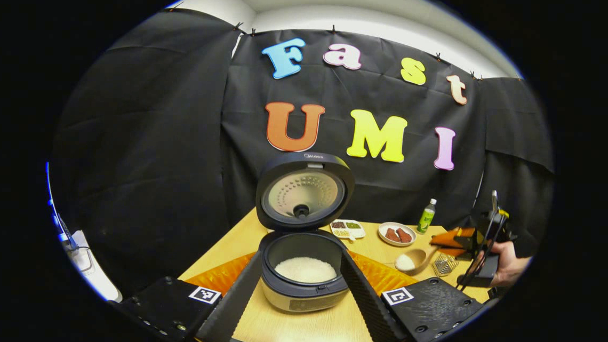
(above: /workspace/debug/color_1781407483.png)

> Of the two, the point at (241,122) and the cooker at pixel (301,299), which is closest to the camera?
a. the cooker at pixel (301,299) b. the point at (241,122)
a.
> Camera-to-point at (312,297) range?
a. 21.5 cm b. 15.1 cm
a.
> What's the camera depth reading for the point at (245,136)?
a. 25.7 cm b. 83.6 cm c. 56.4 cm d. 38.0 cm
b.
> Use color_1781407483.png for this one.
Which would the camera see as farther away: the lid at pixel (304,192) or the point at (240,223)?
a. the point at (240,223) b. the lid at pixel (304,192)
a.
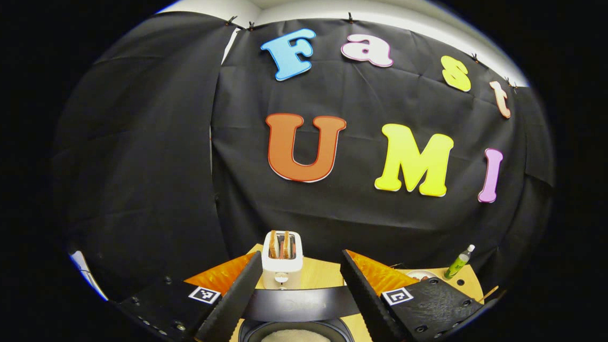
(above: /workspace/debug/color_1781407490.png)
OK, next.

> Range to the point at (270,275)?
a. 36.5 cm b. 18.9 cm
a.
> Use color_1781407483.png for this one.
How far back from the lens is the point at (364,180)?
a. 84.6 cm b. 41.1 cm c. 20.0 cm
a.
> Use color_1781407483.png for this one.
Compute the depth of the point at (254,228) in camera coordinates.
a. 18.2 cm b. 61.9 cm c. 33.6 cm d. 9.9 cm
b.
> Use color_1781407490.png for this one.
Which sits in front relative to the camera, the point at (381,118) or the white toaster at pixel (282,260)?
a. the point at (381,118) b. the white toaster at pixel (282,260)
b.
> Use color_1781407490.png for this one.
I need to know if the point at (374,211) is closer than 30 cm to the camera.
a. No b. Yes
a.
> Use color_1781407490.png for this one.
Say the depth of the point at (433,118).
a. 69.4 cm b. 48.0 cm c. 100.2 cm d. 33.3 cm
b.
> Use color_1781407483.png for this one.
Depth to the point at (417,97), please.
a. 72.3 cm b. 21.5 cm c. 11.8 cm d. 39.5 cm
a.
